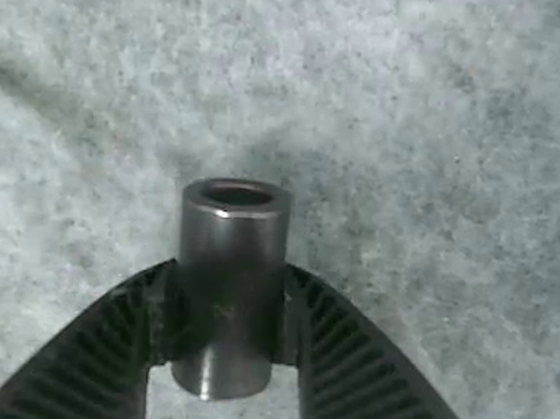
- real length of the dark cylindrical metal sleeve @ (x=236, y=219) (centimetres): 3.8
- width of the dark cylindrical metal sleeve @ (x=236, y=219) (centimetres): 1.8
